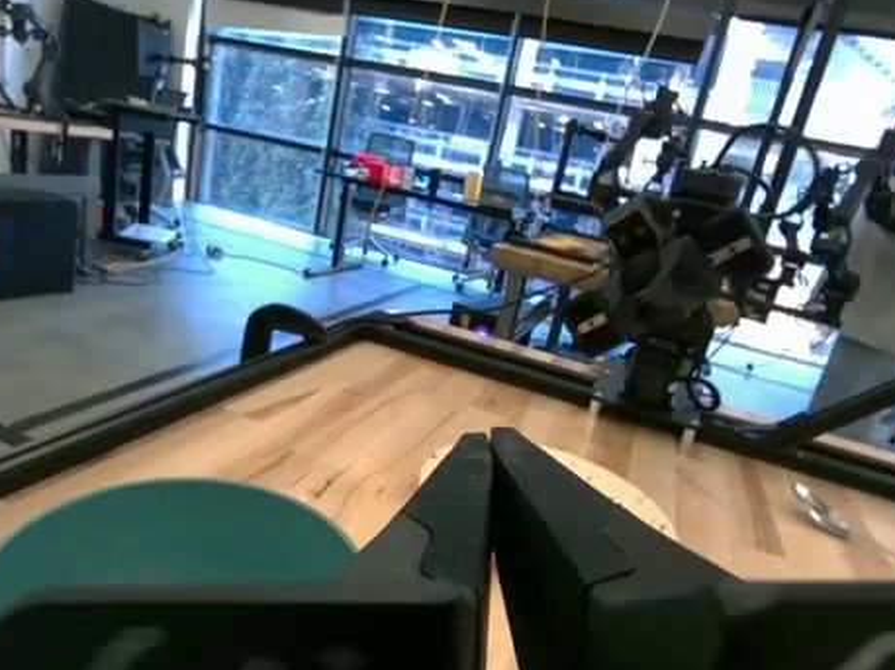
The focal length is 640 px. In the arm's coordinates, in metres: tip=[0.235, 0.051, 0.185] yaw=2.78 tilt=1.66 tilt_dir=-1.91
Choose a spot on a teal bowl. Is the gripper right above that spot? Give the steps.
Teal bowl: pixel (161, 533)
Going straight down, the gripper lands: below the picture
Offset right in the picture ≈ -0.110 m
Offset up in the picture ≈ 0.173 m
Picture right, in the arm's axes = (cos(yaw), sin(yaw)) = (cos(2.78), sin(2.78)) = (-0.935, 0.354)
Picture up, in the arm's axes = (-sin(yaw), cos(yaw)) = (-0.354, -0.935)
Move = offset right × picture right + offset up × picture up = -0.110 × (-0.935, 0.354) + 0.173 × (-0.354, -0.935) = (0.042, -0.201) m
New position = tip + move = (0.235, 0.051) + (0.042, -0.201) = (0.277, -0.150) m
Length of the move = √(0.042² + (-0.201)²) = 0.205 m
Lined up (within 0.02 m)? 0.205 ≥ 0.02, so no
